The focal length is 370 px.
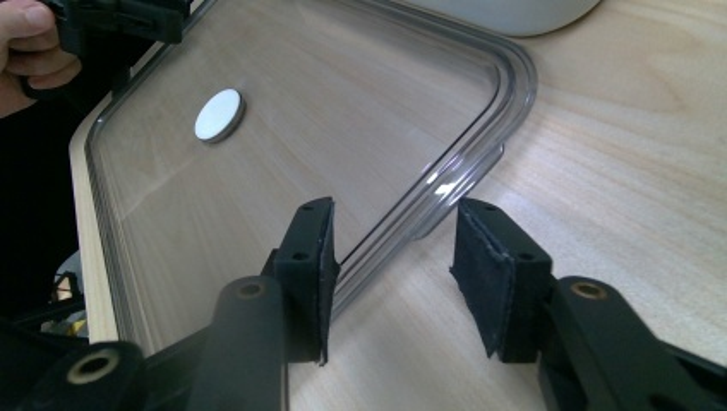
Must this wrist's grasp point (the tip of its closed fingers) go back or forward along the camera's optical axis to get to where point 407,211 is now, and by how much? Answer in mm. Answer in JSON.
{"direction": "forward", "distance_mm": 22}

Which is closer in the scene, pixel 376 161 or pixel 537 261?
pixel 537 261

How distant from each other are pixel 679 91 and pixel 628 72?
0.01m

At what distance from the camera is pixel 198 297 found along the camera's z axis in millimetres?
168

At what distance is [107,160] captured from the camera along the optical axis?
0.28 meters

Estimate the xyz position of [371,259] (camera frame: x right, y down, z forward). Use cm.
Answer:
(0.3, 2.0, 13.4)

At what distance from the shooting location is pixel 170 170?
22.6cm

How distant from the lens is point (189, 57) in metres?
0.28

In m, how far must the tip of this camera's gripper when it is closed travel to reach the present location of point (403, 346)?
0.04

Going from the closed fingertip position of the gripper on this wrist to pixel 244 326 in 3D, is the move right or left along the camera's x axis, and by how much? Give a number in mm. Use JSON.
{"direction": "left", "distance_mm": 28}

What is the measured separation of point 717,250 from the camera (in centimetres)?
9.0

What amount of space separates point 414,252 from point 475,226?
45 mm

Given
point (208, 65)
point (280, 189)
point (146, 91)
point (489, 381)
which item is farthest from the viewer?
point (146, 91)

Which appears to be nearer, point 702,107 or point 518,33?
point 702,107

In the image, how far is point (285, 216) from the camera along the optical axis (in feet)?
0.54

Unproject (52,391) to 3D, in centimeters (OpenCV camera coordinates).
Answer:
(-4.1, 2.5, 4.9)

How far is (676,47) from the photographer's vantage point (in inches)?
4.50

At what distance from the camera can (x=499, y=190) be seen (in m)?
0.12

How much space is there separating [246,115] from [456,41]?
0.12m

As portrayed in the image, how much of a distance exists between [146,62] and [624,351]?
0.39 meters

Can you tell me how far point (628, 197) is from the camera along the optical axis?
0.339ft

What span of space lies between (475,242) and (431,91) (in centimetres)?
8.8

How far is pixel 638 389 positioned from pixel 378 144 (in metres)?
0.12

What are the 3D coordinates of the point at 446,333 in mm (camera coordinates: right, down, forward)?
(25, 39, 111)

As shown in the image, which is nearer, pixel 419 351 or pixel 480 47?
pixel 419 351

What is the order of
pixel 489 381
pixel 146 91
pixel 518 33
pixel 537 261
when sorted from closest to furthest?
pixel 537 261
pixel 489 381
pixel 518 33
pixel 146 91

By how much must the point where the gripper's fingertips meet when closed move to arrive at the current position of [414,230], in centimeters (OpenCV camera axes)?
(0.9, 0.3, 1.8)
